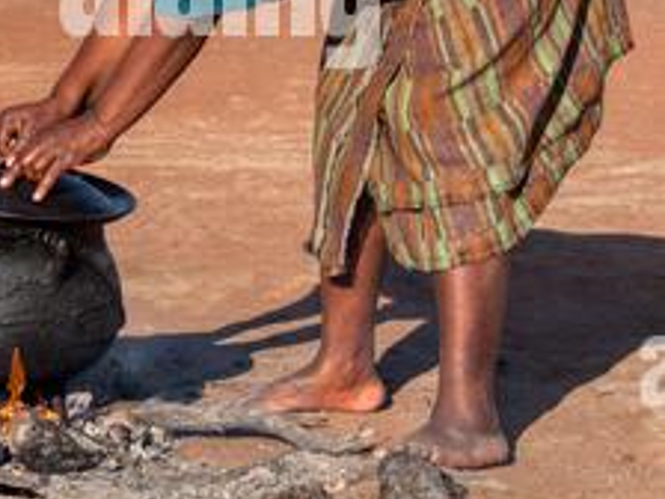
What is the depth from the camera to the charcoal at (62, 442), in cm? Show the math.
Opposite edges: (7, 441), (104, 458)
Physical size across the view ~ 18.5 cm
Apparent size = sqrt((104 - 7)**2 + (458 - 441)**2) = 98 px
Focal length ~ 2510 px
Depth = focal length * physical size / apparent size = 2510 * 18.5 / 98 = 473.8 cm
